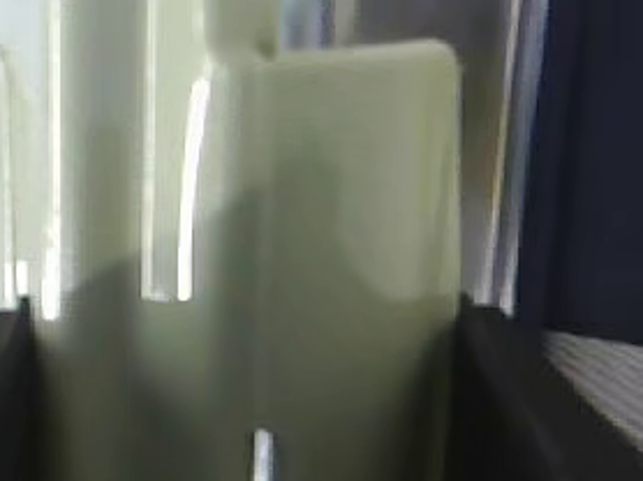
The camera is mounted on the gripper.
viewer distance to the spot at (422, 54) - 100 mm.
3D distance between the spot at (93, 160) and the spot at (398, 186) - 27 mm.
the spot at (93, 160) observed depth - 100 mm.
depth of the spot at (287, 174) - 96 mm.
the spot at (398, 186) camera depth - 101 mm.
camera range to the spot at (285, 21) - 95 mm.
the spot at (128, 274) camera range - 102 mm.
